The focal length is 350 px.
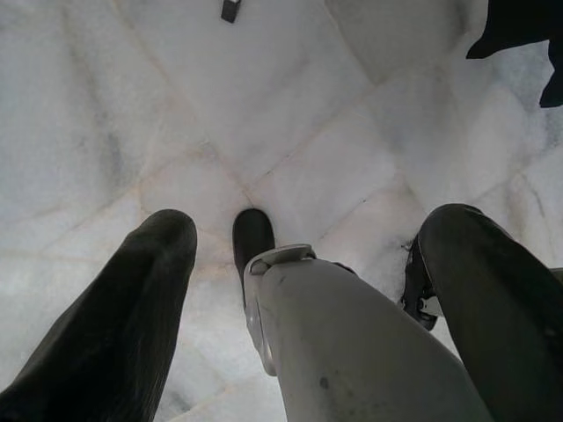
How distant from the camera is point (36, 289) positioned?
22.77 inches

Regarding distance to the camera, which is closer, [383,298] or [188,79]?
[383,298]

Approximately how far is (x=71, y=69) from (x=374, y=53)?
0.491 meters

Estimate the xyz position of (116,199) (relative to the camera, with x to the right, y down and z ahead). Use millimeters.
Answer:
(-270, -18, 577)

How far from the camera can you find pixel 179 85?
56.8 centimetres

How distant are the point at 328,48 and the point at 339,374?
580 millimetres

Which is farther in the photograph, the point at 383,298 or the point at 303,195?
the point at 303,195

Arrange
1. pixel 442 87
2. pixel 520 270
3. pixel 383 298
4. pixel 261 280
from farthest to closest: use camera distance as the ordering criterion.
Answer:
1. pixel 442 87
2. pixel 261 280
3. pixel 383 298
4. pixel 520 270

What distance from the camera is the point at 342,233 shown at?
0.625 m

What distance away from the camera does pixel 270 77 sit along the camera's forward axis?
0.585m

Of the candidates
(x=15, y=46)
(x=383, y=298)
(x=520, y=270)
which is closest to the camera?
(x=520, y=270)

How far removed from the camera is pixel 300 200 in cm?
61.1

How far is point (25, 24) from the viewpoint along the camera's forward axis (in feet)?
1.756

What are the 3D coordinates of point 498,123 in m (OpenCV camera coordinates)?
(0.398, -0.159, 0.645)

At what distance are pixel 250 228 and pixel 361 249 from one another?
8.11 inches

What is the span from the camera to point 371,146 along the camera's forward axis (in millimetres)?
618

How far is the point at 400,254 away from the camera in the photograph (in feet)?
2.107

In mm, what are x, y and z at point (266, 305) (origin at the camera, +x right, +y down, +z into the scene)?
(-9, 58, 214)

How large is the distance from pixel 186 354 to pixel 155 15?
56.0cm

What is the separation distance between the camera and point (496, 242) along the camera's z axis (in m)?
0.077

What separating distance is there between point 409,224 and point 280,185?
9.67 inches

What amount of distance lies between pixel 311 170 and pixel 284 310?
0.450m

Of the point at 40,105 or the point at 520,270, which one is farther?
the point at 40,105
